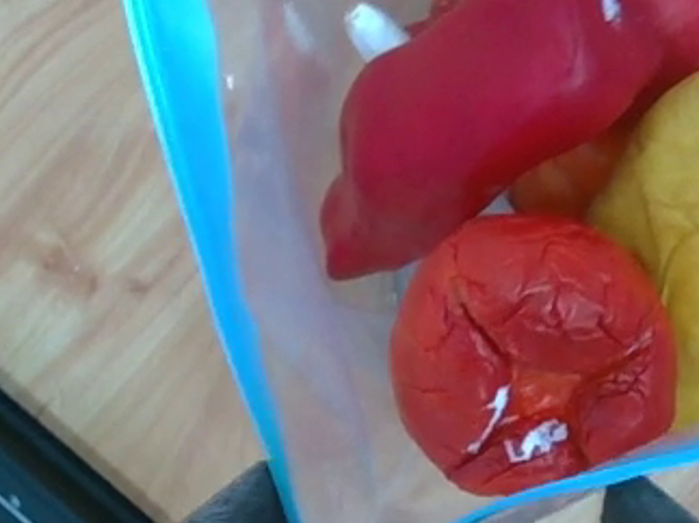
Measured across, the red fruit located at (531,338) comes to 2 inches.
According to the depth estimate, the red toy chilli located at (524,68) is 7 inches from the camera.
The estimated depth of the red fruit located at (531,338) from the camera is 7 inches.
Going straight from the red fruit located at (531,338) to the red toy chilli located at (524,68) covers 2 inches.
